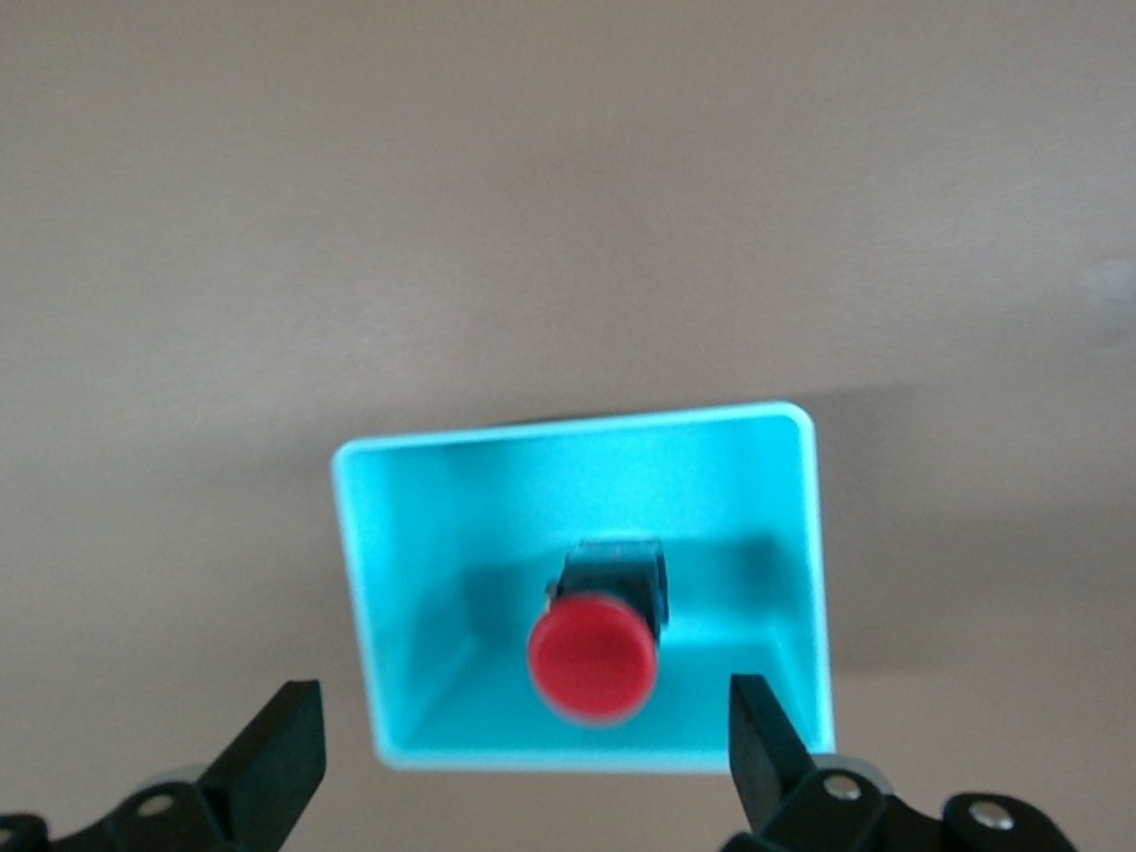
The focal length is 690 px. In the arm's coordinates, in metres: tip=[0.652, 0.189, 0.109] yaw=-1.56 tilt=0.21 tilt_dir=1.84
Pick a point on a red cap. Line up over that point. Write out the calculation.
Red cap: at (593, 655)
Going straight down, the gripper lands at: (559, 637)
Gap right in the picture ≈ 0.010 m
Gap up in the picture ≈ -0.005 m
Picture right, in the arm's axes = (cos(yaw), sin(yaw)) = (cos(-1.56), sin(-1.56)) = (0.011, -1.000)
Picture up, in the arm's axes = (-sin(yaw), cos(yaw)) = (1.000, 0.011)
Move = gap right * picture right + gap up * picture up = 0.010 * (0.011, -1.000) + (-0.005) * (1.000, 0.011) = (-0.005, -0.010) m
New position = tip + move = (0.652, 0.189) + (-0.005, -0.010) = (0.647, 0.179) m
Distance to move = sqrt((-0.005)^2 + (-0.010)^2) = 0.011 m
Already lined up (within 0.02 m)? 0.011 < 0.02, so yes
